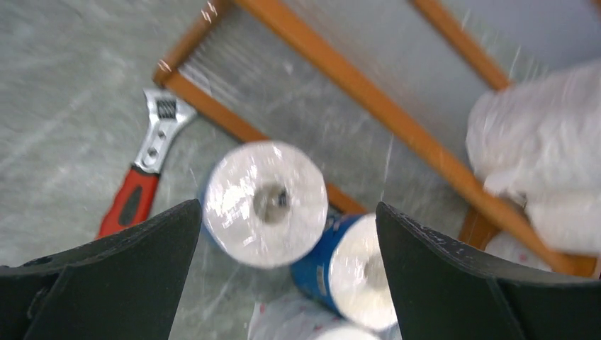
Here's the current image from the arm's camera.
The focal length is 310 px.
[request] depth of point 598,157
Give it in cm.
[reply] 21.1 cm
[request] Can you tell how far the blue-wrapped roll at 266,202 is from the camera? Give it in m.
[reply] 0.259 m
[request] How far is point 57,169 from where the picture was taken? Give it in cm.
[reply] 28.7 cm
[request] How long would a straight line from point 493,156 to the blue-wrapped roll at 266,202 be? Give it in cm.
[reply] 20.5 cm
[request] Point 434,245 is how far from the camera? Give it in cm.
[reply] 9.1 cm
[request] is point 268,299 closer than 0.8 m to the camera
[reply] Yes
